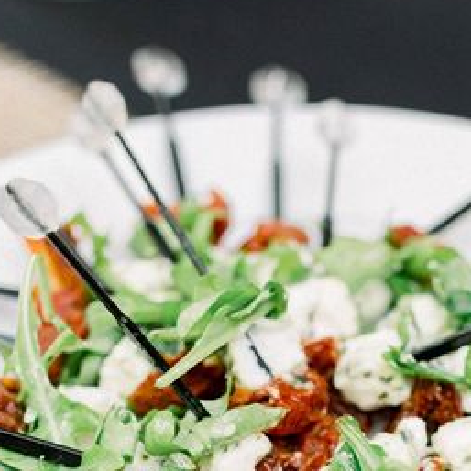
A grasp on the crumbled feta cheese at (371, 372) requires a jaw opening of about 0.015 m.
